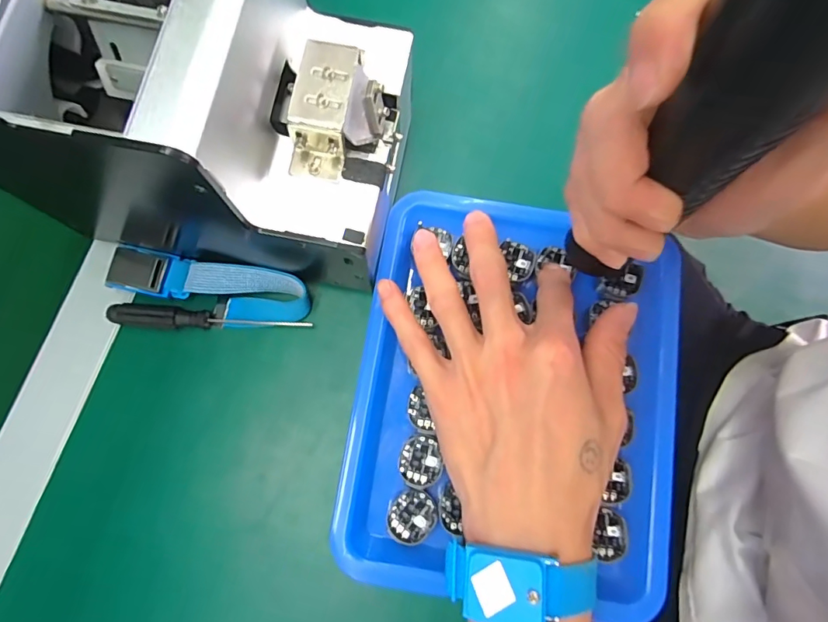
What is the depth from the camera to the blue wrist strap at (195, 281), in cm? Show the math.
Edges: (105, 282), (311, 311)
Real span across the view ≈ 12.7 cm
Apparent span = √((311 - 105)² + (311 - 282)²) = 208 px
Focal length ≈ 470 px
Distance from the camera = focal length · real span / apparent span = 470 · 12.7 / 208 = 28.7 cm
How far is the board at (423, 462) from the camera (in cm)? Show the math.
Edges: (420, 434), (420, 489)
Real span across the view ≈ 3.0 cm
Apparent span = 489 - 434 = 55 px
Distance from the camera = focal length · real span / apparent span = 470 · 3.0 / 55 = 25.6 cm
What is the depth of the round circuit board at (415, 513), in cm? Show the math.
Edges: (411, 489), (411, 545)
Real span across the view ≈ 3.1 cm
Apparent span = 545 - 489 = 56 px
Distance from the camera = focal length · real span / apparent span = 470 · 3.1 / 56 = 26.0 cm
